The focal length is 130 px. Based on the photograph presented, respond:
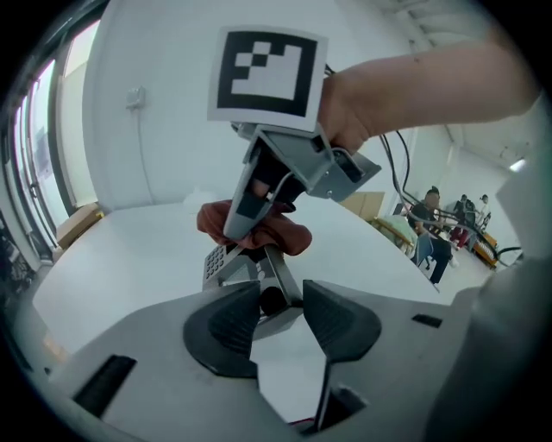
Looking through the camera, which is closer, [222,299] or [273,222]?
[222,299]

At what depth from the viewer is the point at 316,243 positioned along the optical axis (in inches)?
12.28

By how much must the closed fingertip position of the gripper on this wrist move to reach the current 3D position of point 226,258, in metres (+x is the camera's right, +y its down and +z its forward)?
(-0.071, -0.006, 0.041)

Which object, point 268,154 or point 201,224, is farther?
point 201,224

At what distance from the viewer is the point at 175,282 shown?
0.193 meters

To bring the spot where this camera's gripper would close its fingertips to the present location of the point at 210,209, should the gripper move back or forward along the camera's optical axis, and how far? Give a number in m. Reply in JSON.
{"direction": "forward", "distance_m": 0.037}

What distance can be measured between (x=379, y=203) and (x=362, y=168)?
1181 mm

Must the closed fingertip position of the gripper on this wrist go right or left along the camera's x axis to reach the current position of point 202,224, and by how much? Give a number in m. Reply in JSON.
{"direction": "left", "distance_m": 0.103}

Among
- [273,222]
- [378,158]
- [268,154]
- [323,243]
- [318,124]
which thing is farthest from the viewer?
[378,158]

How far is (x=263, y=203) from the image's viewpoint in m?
0.124

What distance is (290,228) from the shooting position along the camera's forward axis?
0.146 m

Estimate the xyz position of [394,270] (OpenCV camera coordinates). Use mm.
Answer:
(267, 116, 226)

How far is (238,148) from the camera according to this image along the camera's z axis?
488mm

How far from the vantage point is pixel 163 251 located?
0.252 metres

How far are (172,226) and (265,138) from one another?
0.413 meters

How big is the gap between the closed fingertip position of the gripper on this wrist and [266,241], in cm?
4.7

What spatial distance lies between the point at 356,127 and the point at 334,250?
0.842 ft

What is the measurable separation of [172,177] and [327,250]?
0.667 m

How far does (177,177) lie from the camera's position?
0.479 m

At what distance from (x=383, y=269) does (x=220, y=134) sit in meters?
0.684

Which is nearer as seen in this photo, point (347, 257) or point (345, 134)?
point (345, 134)

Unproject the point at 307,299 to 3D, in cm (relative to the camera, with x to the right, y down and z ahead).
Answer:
(2.0, 5.3, 7.8)

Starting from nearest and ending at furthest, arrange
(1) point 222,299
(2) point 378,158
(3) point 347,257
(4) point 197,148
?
(1) point 222,299
(3) point 347,257
(4) point 197,148
(2) point 378,158

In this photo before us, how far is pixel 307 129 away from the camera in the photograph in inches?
3.13

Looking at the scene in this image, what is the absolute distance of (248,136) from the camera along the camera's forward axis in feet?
0.327

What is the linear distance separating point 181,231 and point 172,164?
34.9 cm

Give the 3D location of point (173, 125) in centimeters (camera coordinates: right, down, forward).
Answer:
(-41.8, -38.2, 37.3)
